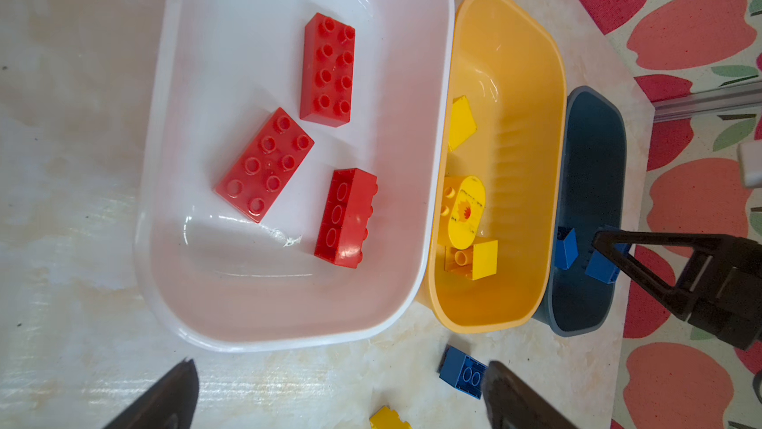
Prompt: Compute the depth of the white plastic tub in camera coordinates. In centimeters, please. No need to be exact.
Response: ~19 cm

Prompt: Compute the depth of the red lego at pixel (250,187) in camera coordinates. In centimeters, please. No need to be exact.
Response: ~18 cm

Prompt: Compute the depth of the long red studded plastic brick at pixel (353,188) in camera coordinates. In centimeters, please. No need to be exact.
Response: ~20 cm

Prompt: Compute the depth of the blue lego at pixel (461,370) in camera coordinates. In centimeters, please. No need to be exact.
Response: ~29 cm

